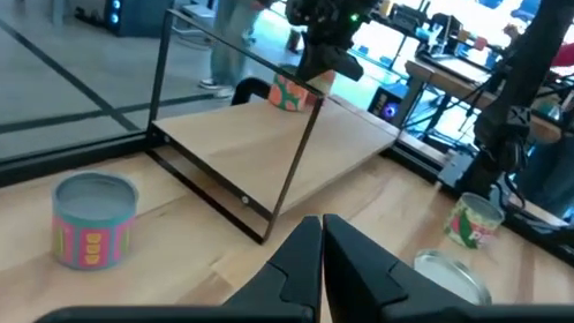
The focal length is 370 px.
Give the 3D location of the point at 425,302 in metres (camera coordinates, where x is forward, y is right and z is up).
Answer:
(0.058, 0.022, -0.022)

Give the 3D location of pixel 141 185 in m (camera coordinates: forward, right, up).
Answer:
(0.423, -0.166, -0.027)

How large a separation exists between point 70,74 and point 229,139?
240.4cm

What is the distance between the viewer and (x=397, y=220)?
54.5 centimetres

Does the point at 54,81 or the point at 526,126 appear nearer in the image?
the point at 526,126

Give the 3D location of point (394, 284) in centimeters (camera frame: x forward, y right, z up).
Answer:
(6.5, 1.9, -2.2)

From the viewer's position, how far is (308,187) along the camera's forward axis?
45.5 cm

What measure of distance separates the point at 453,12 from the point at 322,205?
405.8 cm

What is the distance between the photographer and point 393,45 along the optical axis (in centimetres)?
435.1

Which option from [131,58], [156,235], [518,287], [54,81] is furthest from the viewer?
[131,58]

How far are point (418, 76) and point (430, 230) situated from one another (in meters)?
1.51

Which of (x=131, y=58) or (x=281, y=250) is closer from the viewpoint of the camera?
(x=281, y=250)

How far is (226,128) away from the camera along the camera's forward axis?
1.668 ft

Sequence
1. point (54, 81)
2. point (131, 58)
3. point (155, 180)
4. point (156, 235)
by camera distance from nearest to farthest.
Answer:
point (156, 235) → point (155, 180) → point (54, 81) → point (131, 58)

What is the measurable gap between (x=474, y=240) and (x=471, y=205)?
50mm

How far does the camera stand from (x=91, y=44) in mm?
2921

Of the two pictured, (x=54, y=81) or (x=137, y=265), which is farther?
(x=54, y=81)

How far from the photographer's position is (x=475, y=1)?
12.208 ft

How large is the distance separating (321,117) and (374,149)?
0.361 feet

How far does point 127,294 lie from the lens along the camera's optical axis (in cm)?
30.4

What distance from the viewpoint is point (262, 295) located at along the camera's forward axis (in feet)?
0.20

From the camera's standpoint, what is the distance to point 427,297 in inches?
2.37

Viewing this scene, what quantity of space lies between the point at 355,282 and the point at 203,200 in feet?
1.26
